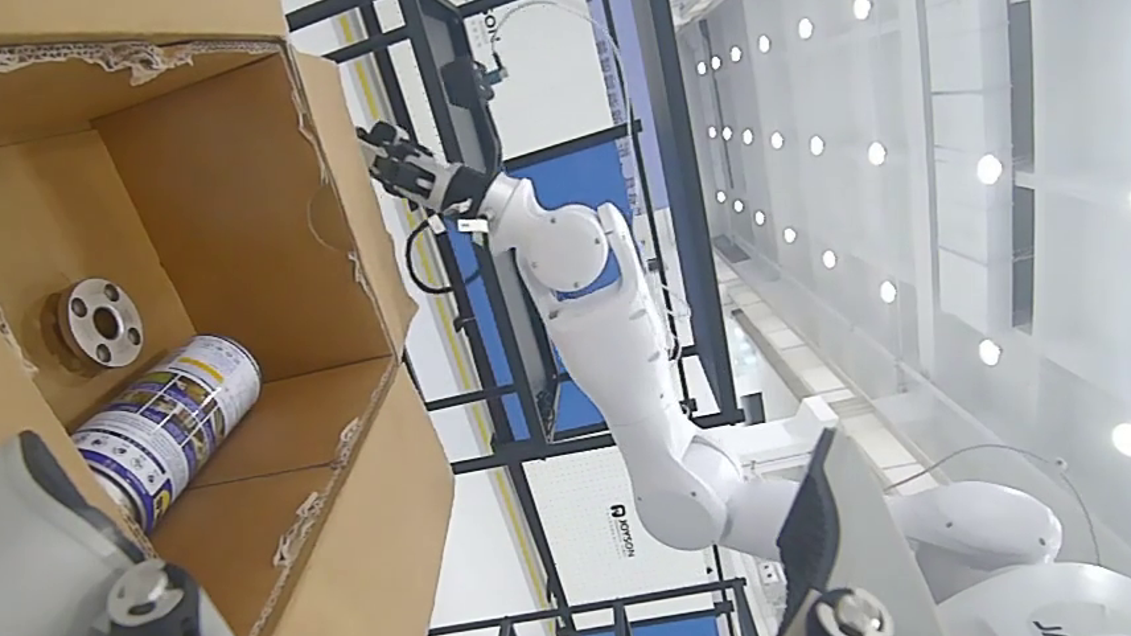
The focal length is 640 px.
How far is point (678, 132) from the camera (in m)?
0.926
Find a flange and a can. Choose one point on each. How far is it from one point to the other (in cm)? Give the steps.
Flange: at (98, 319), depth ≈ 38.2 cm
Can: at (168, 423), depth ≈ 36.5 cm
Gap across the image ≈ 8.4 cm
Depth gap = 38.2 − 36.5 = 1.7 cm
Total distance = √(gap across the image² + depth gap²) = √(8.4² + 1.7²) = 8.6 cm
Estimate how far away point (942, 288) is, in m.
4.822
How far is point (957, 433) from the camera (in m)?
4.843
